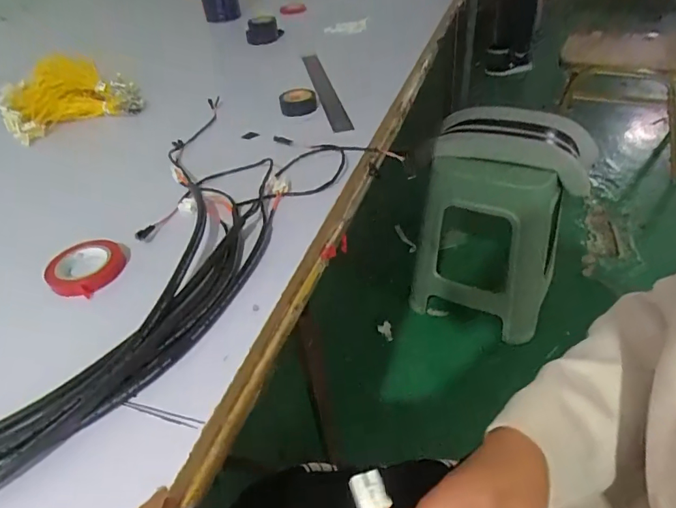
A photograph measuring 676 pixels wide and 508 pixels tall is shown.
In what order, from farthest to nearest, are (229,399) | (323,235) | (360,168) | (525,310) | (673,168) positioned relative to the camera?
1. (673,168)
2. (525,310)
3. (360,168)
4. (323,235)
5. (229,399)

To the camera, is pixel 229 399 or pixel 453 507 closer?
pixel 453 507

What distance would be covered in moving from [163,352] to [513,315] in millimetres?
1105

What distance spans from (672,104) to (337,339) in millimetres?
1459

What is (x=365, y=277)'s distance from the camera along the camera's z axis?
1.409 meters

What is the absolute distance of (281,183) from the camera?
45.8 centimetres

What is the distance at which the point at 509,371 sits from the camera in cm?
135.8

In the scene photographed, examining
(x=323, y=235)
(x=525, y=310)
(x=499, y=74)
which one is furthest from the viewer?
(x=499, y=74)

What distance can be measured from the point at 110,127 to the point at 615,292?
1.405 metres

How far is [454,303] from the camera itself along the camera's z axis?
1.315 m

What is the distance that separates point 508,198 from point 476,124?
25.8 centimetres

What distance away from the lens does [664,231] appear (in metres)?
1.489

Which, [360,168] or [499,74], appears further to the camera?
[499,74]

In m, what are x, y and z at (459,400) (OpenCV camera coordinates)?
(0.352, 0.425, 1.347)

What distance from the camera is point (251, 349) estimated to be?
1.026 feet

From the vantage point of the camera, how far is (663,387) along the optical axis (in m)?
0.251

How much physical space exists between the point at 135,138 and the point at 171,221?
0.332 metres

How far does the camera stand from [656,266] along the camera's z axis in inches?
55.73

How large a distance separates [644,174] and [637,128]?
1.438 feet

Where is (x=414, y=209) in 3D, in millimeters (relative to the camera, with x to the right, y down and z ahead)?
(222, -130, 1353)

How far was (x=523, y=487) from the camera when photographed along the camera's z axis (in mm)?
252

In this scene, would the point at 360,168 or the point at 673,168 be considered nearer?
the point at 360,168

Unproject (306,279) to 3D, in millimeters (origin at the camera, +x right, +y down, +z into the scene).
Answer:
(-26, 21, 380)
